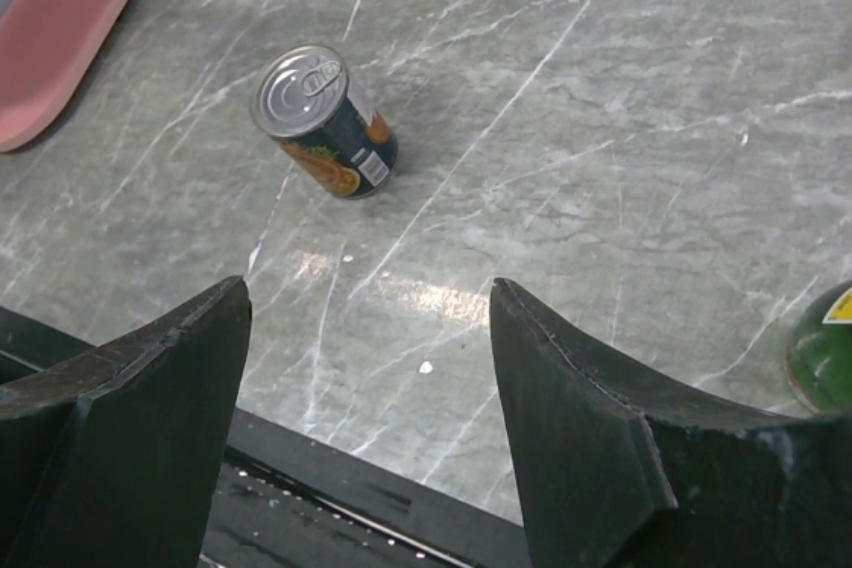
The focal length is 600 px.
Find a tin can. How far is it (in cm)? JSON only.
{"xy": [310, 105], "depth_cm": 39.8}
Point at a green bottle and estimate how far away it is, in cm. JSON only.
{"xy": [823, 360], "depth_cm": 27.9}
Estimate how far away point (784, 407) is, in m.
0.334
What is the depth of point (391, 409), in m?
0.414
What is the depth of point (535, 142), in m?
0.449
